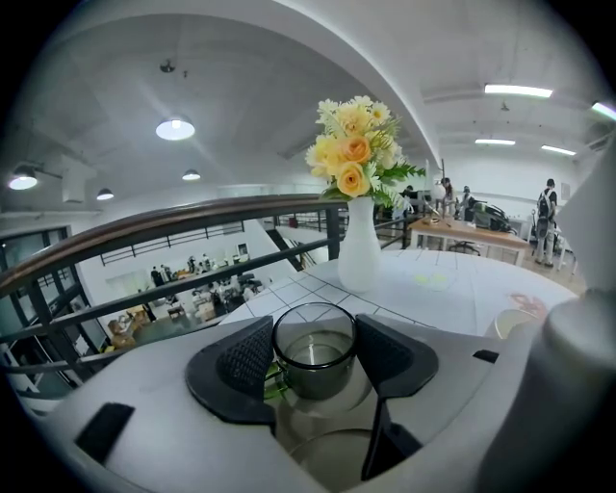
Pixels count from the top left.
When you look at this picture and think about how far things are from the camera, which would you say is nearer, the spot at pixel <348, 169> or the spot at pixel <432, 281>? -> spot at pixel <348, 169>
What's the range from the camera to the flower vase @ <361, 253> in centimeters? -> 27.9
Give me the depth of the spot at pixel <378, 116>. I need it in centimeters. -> 14.7
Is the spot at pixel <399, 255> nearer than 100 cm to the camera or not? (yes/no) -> Yes
